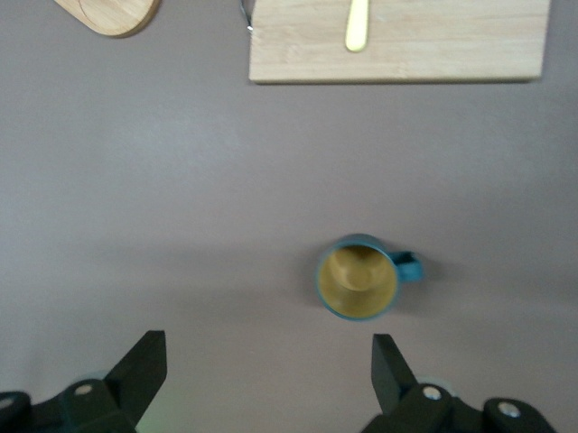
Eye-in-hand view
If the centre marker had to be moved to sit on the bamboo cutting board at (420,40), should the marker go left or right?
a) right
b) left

a) right

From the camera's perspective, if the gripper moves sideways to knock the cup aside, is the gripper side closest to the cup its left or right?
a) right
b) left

a) right

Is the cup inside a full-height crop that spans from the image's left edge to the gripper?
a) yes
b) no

b) no

